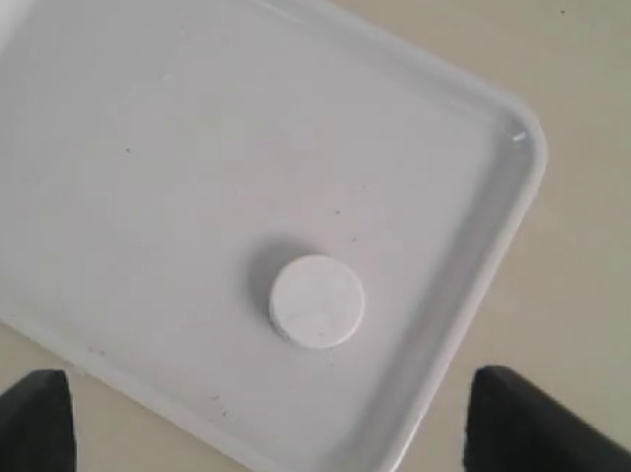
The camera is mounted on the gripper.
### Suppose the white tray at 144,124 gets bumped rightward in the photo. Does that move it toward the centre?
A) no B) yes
B) yes

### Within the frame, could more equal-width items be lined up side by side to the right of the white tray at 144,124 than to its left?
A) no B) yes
B) yes

